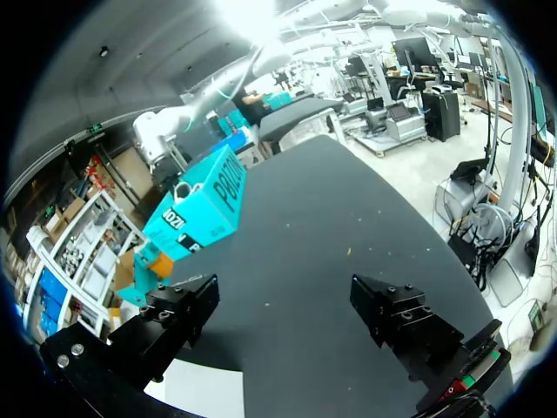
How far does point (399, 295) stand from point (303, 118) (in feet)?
4.52

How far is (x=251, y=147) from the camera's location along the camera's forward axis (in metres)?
1.38

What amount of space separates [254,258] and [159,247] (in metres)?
0.36

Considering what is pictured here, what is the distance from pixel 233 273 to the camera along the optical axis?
1.260 ft

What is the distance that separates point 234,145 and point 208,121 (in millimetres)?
546

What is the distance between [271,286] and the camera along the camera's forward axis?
0.32 m

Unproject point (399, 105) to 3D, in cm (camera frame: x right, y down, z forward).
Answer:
(120.8, -115.0, 140.8)

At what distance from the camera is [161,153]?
49.9 cm

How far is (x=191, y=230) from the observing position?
0.47 meters

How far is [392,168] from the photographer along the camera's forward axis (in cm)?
145.6

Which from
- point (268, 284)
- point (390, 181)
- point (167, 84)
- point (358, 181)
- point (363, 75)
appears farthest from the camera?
point (167, 84)

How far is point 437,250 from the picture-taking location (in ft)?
0.69

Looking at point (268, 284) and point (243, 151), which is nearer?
point (268, 284)

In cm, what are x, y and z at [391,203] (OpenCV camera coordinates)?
(21.2, -2.3, 32.2)

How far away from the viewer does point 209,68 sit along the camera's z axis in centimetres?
350.1

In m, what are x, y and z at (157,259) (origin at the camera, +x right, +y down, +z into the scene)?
(-1.116, 0.388, 1.296)

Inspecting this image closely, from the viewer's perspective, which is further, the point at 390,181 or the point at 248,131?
the point at 248,131

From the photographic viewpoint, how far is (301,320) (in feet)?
0.81

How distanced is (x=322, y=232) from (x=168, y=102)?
5.33 metres

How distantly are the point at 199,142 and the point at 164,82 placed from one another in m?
3.83

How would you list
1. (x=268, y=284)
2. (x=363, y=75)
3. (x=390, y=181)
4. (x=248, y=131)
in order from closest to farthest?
(x=268, y=284) → (x=390, y=181) → (x=248, y=131) → (x=363, y=75)

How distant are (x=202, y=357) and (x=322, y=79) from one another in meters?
5.06

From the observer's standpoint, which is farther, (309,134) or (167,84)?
(167,84)
